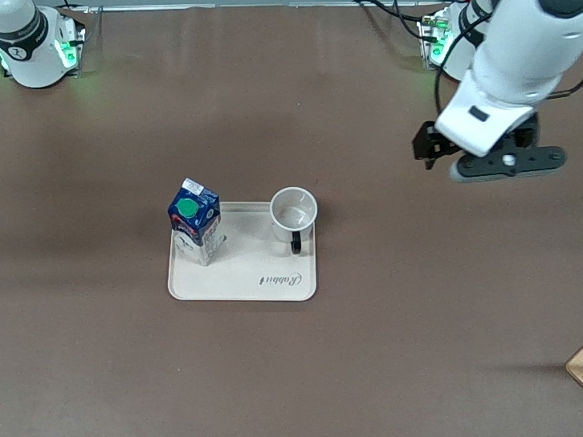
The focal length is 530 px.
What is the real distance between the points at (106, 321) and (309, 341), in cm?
41.5
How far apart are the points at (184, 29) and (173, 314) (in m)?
0.724
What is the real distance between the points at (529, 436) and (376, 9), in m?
1.044
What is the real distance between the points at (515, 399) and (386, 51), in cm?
84.7
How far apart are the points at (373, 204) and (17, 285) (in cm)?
78.1
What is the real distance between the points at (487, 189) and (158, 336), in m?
0.778
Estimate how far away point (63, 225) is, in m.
1.159
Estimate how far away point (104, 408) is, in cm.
102.0
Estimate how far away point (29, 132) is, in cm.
124.2
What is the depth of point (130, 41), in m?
1.328
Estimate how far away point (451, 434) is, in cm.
98.8
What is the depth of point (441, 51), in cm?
126.5
